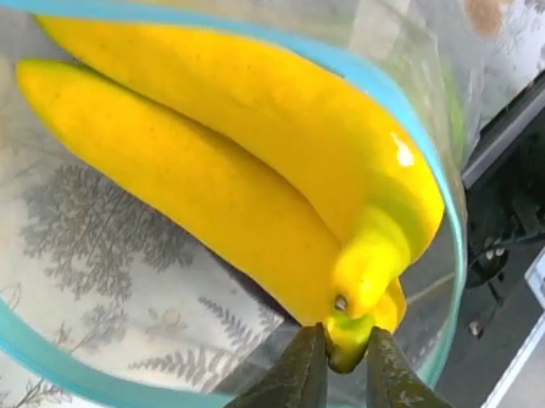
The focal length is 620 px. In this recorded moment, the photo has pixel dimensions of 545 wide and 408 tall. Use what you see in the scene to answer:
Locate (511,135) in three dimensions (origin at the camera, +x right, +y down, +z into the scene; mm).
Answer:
(169, -49, 425)

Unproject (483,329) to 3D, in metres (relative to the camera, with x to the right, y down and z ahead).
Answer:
(0.135, 0.080, 0.376)

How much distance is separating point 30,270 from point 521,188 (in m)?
0.30

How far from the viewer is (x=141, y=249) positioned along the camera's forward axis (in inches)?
11.02

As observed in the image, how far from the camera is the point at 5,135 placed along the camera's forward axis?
10.29 inches

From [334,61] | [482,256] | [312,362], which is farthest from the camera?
[482,256]

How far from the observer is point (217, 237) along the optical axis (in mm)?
184

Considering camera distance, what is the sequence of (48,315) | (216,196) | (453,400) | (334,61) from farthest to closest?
1. (453,400)
2. (48,315)
3. (216,196)
4. (334,61)

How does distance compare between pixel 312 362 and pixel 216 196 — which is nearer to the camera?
pixel 312 362

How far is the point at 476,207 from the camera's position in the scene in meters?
0.39

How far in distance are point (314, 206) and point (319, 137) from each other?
1.8 centimetres

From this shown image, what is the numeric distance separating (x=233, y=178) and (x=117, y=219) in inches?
4.39

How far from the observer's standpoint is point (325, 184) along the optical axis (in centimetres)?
15.9

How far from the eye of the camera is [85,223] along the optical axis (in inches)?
10.65

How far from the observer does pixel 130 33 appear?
0.633ft

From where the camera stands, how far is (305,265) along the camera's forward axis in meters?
0.17

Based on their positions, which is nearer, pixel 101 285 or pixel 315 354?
pixel 315 354

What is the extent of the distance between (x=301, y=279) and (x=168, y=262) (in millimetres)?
132

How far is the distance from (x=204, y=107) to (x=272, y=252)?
0.04m

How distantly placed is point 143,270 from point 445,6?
274mm

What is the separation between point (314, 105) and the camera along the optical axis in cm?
15.9

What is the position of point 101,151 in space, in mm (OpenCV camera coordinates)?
(-53, -16, 205)
